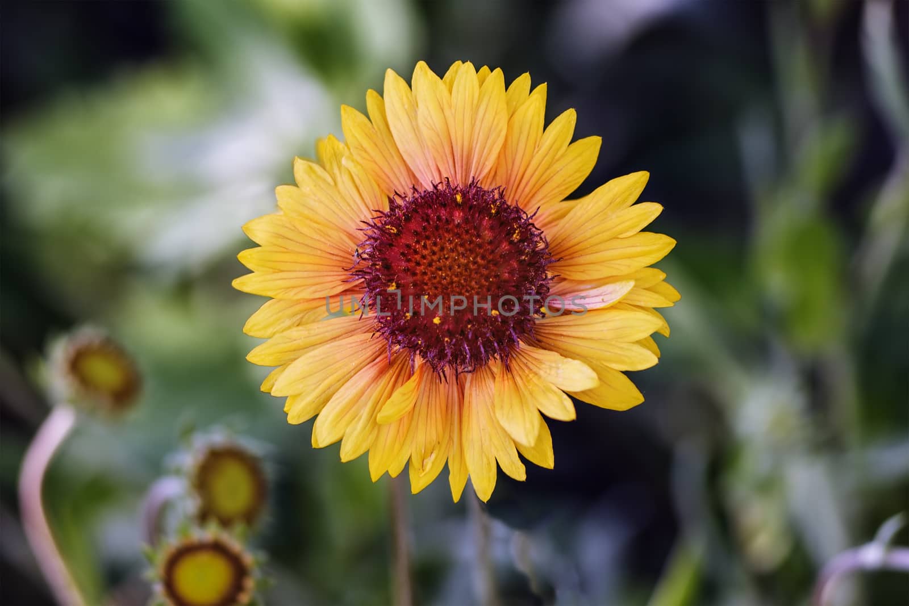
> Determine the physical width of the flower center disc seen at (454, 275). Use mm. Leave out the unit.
30
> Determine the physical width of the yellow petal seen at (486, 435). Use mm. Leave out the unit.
6
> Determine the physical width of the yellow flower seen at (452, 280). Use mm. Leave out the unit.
66
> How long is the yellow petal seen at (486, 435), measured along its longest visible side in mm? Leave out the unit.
19
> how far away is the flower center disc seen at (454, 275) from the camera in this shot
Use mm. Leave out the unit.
190
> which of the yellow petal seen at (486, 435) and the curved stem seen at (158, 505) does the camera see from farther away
curved stem
